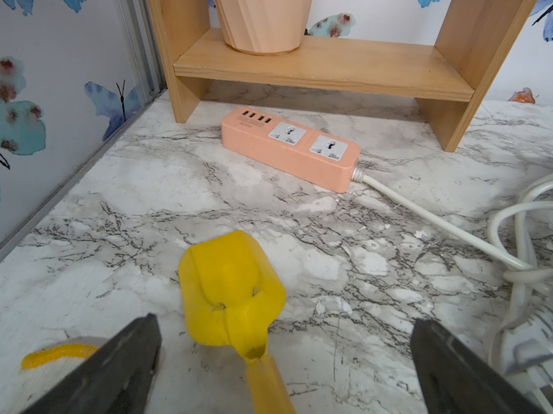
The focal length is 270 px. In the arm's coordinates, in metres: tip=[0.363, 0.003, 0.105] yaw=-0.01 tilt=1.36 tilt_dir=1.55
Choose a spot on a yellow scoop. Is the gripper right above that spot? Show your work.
Yellow scoop: pixel (232, 288)
Spot straight below the gripper: (276, 396)
Offset right in the picture ≈ -0.030 m
Offset up in the picture ≈ 0.056 m
Picture right, in the arm's axes = (cos(yaw), sin(yaw)) = (cos(-0.01), sin(-0.01)) = (1.000, -0.010)
Picture up, in the arm's axes = (-sin(yaw), cos(yaw)) = (0.010, 1.000)
Move = offset right × picture right + offset up × picture up = -0.030 × (1.000, -0.010) + 0.056 × (0.010, 1.000) = (-0.029, 0.056) m
Goal = tip + move = (0.363, 0.003) + (-0.029, 0.056) = (0.334, 0.059) m
Distance to move = √((-0.029)² + 0.056²) = 0.063 m
Lined up (within 0.02 m)? 0.063 ≥ 0.02, so no
